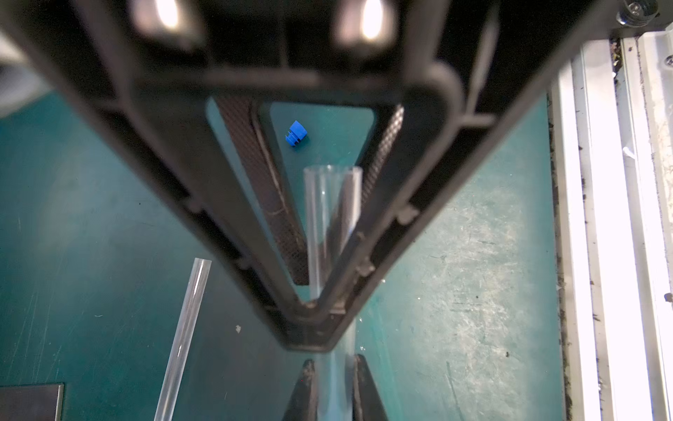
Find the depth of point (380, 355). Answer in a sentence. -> It's about 19.2 centimeters away.
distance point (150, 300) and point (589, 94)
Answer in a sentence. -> They're about 44.1 centimeters apart.
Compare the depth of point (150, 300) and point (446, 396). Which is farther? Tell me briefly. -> Farther: point (150, 300)
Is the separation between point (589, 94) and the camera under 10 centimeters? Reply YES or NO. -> NO
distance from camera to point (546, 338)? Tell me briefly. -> 17.5 centimeters or so.
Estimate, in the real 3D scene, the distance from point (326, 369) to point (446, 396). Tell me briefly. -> approx 15.5 centimeters
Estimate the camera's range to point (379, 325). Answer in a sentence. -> The camera is 19.6 centimeters from point (379, 325).
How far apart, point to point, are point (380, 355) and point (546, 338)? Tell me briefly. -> Estimated: 12.4 centimeters.
